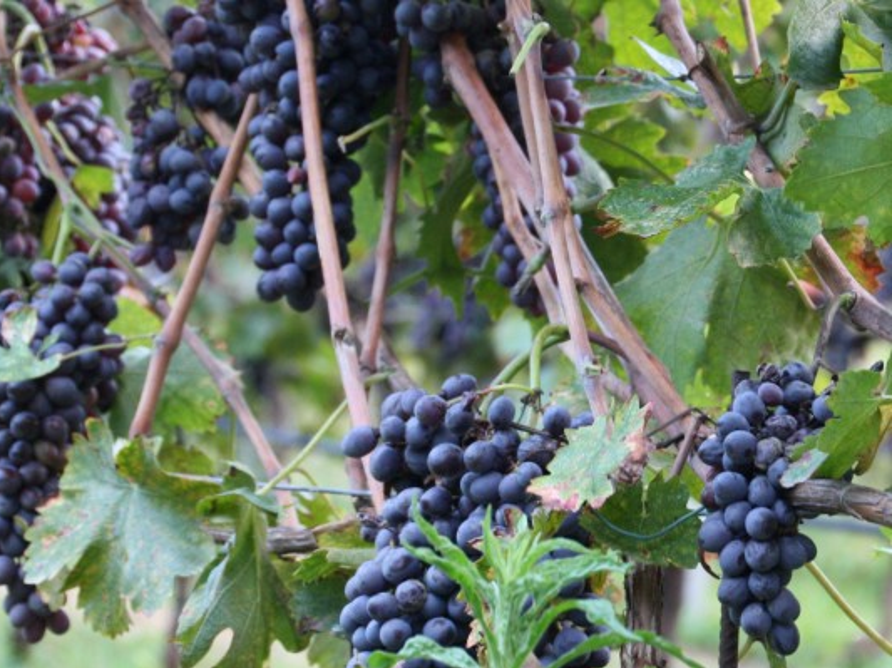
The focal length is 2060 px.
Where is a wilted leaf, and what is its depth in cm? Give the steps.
Position in the image: (119, 529)
Opposite edges: (104, 633), (133, 441)
Apparent size = √((133 − 104)² + (633 − 441)²) = 194 px
Physical size ≈ 10.2 cm
Distance from the camera = focal length × physical size / apparent size = 2060 × 10.2 / 194 = 108.3 cm
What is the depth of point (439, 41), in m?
1.112
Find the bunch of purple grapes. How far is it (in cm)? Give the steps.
Position in the image: (37, 421)
Opposite edges: (10, 621), (74, 253)
Apparent size = √((74 − 10)² + (621 − 253)²) = 374 px
Physical size ≈ 21.9 cm
Distance from the camera = focal length × physical size / apparent size = 2060 × 21.9 / 374 = 120.6 cm
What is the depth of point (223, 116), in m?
1.282
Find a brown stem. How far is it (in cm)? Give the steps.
Position in the image: (596, 280)
Opposite edges: (442, 42), (680, 431)
Apparent size = √((680 − 442)² + (431 − 42)²) = 456 px
Physical size ≈ 22.2 cm
Distance from the camera = focal length × physical size / apparent size = 2060 × 22.2 / 456 = 100.3 cm
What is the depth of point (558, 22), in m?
1.137
